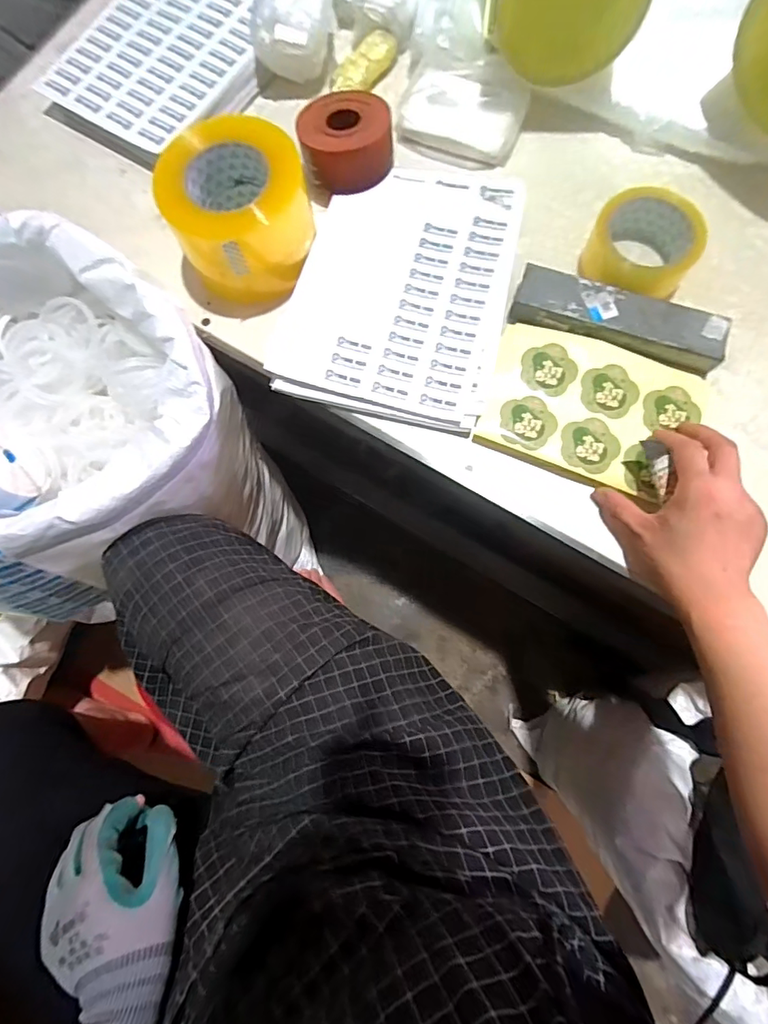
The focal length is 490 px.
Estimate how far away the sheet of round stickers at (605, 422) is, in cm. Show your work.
Edges: (500, 343), (702, 419)
Real size ≈ 21.0 cm
Apparent size = √((702 − 500)² + (419 − 343)²) = 216 px
Distance = focal length × real size / apparent size = 490 × 21.0 / 216 = 47.6 cm
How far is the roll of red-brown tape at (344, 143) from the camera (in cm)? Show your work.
Edges: (344, 90), (344, 195)
Real size ≈ 11.1 cm
Apparent size = 195 − 90 = 105 px
Distance = focal length × real size / apparent size = 490 × 11.1 / 105 = 51.8 cm
